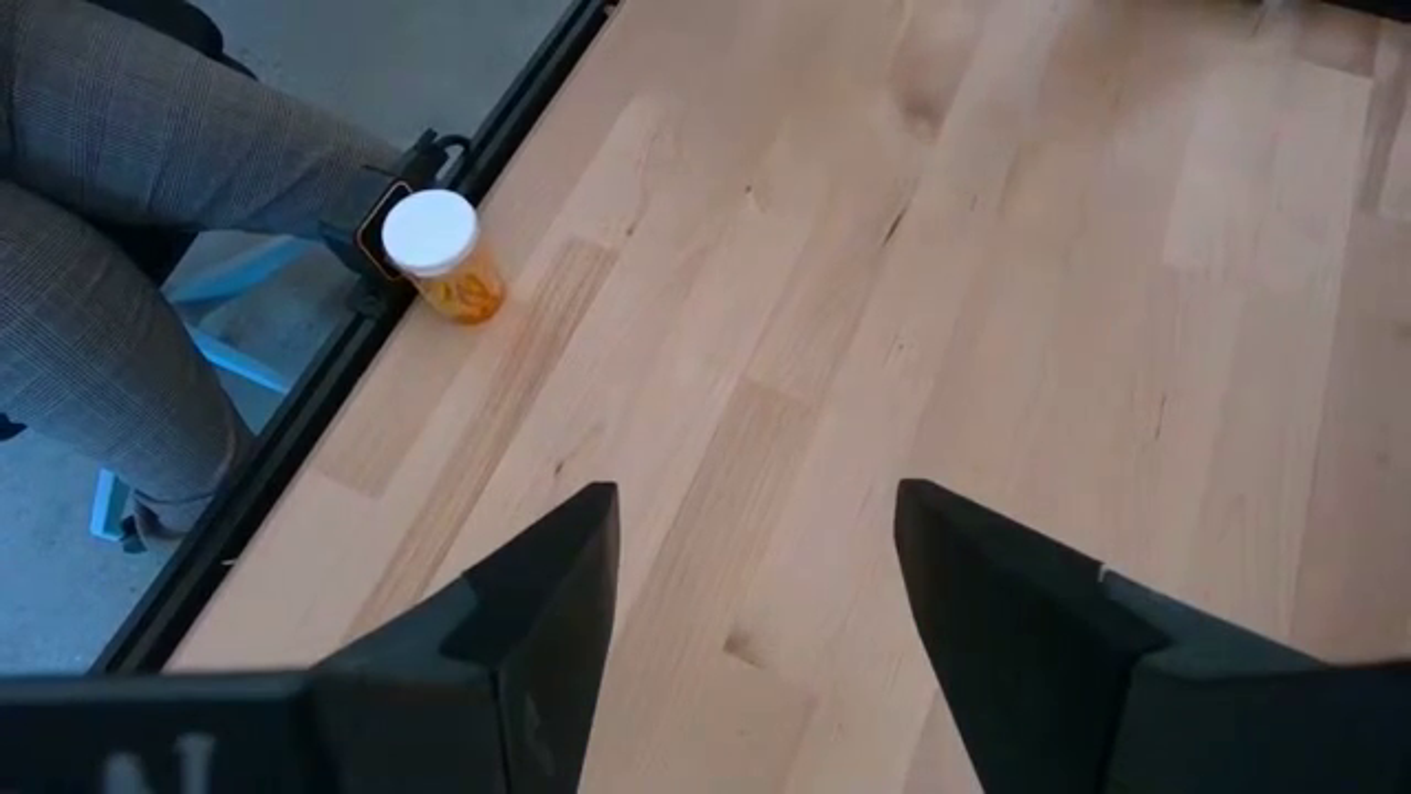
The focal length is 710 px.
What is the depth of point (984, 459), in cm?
36.1
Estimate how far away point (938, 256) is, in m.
0.409
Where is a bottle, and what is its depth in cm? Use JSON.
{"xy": [437, 252], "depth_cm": 34.0}
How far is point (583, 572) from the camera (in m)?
0.079
